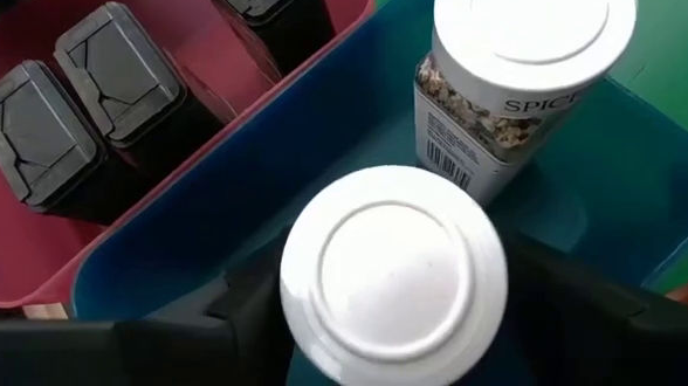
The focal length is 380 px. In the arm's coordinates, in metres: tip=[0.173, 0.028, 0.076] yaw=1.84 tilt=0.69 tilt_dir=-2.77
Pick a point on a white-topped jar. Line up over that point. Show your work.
White-topped jar: at (392, 275)
Spot straight below the gripper: (397, 245)
Gap right in the picture ≈ -0.001 m
Gap up in the picture ≈ -0.012 m
Picture right, in the arm's axes = (cos(yaw), sin(yaw)) = (cos(1.84), sin(1.84)) = (-0.266, 0.964)
Picture up, in the arm's axes = (-sin(yaw), cos(yaw)) = (-0.964, -0.266)
Move = gap right × picture right + gap up × picture up = -0.001 × (-0.266, 0.964) + (-0.012) × (-0.964, -0.266) = (0.012, 0.002) m
Goal = tip + move = (0.173, 0.028) + (0.012, 0.002) = (0.185, 0.030) m
Length of the move = √(0.012² + 0.002²) = 0.012 m
Lined up before the move (within 0.02 m)? 0.012 < 0.02, so yes
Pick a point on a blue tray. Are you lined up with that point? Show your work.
Blue tray: at (640, 199)
Spot straight below the gripper: (397, 245)
Gap right in the picture ≈ 0.093 m
Gap up in the picture ≈ 0.021 m
Picture right, in the arm's axes = (cos(yaw), sin(yaw)) = (cos(1.84), sin(1.84)) = (-0.266, 0.964)
Picture up, in the arm's axes = (-sin(yaw), cos(yaw)) = (-0.964, -0.266)
Move = gap right × picture right + gap up × picture up = 0.093 × (-0.266, 0.964) + 0.021 × (-0.964, -0.266) = (-0.045, 0.084) m
Goal = tip + move = (0.173, 0.028) + (-0.045, 0.084) = (0.128, 0.112) m
Length of the move = √((-0.045)² + 0.084²) = 0.095 m
Lined up (within 0.02 m)? 0.095 ≥ 0.02, so no
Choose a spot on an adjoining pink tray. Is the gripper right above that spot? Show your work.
Adjoining pink tray: at (238, 76)
Spot straight below the gripper: (397, 245)
Gap right in the picture ≈ -0.091 m
Gap up in the picture ≈ 0.114 m
Picture right, in the arm's axes = (cos(yaw), sin(yaw)) = (cos(1.84), sin(1.84)) = (-0.266, 0.964)
Picture up, in the arm's axes = (-sin(yaw), cos(yaw)) = (-0.964, -0.266)
Move = gap right × picture right + gap up × picture up = -0.091 × (-0.266, 0.964) + 0.114 × (-0.964, -0.266) = (-0.086, -0.118) m
Goal = tip + move = (0.173, 0.028) + (-0.086, -0.118) = (0.087, -0.090) m
Length of the move = √((-0.086)² + (-0.118)²) = 0.146 m
Lined up (within 0.02 m)? 0.146 ≥ 0.02, so no
